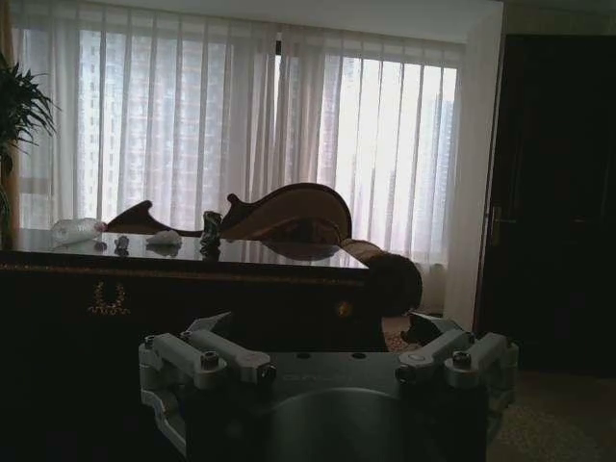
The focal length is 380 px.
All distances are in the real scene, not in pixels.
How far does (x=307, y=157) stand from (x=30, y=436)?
2608 millimetres

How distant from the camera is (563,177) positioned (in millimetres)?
2188

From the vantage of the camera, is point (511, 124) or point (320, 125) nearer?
point (511, 124)

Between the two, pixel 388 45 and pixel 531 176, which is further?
pixel 388 45

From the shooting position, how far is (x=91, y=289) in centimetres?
82.8

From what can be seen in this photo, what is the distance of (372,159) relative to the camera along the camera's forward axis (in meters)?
3.173

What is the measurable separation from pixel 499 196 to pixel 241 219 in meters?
1.603

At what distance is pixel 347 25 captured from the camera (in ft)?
9.167

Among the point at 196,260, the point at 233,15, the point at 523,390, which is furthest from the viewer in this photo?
the point at 233,15

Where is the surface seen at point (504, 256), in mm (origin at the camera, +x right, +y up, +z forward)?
(1202, -136, 2258)

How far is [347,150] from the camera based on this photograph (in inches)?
124.03

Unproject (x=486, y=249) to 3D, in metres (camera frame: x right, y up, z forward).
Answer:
(1.098, -0.096, 2.272)

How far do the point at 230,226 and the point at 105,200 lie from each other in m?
1.201

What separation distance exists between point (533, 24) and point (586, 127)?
2.320 feet

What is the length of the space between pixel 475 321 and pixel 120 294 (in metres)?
2.170

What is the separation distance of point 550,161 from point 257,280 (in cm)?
210.7

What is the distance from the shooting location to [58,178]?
292.2 centimetres

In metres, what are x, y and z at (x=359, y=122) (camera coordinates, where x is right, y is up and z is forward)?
(0.454, 0.927, 3.138)

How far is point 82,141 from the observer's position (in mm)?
2909

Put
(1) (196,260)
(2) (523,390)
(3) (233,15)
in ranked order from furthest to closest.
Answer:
1. (3) (233,15)
2. (2) (523,390)
3. (1) (196,260)

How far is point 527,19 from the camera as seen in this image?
2.260 metres

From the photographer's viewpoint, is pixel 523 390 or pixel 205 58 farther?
pixel 205 58

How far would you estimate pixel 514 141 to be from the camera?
219.6cm
